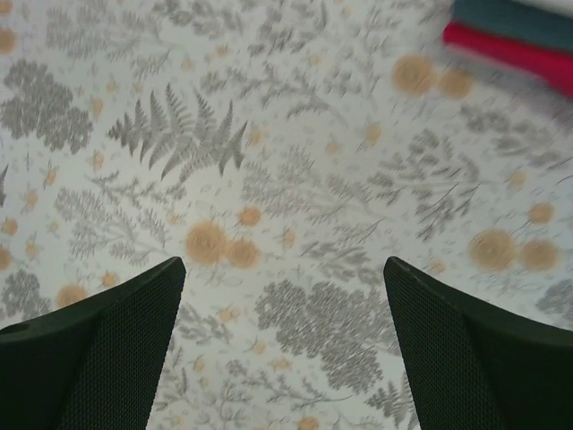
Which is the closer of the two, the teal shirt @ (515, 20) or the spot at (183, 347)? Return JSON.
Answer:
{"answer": "teal shirt @ (515, 20)"}
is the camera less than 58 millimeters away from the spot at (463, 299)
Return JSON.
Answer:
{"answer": false}
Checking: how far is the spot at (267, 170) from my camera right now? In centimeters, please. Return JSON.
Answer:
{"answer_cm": 35.7}
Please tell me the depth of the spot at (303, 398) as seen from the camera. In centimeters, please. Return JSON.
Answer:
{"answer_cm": 35.6}
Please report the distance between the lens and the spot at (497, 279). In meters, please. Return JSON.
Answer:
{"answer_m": 0.327}
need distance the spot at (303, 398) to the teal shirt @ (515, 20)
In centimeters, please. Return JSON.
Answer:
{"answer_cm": 37.2}
